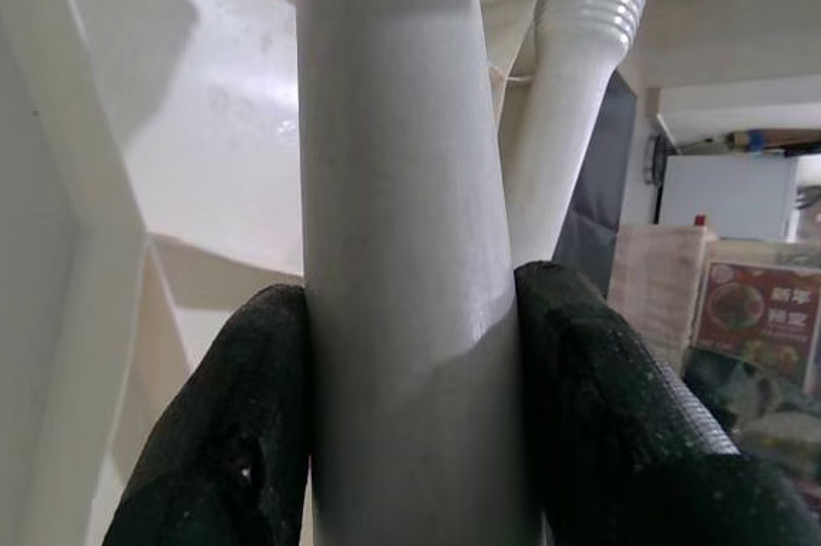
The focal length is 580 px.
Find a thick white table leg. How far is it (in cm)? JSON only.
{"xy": [427, 521], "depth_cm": 7.1}
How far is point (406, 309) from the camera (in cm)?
7.9
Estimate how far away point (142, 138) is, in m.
0.18
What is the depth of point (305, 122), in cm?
9.7
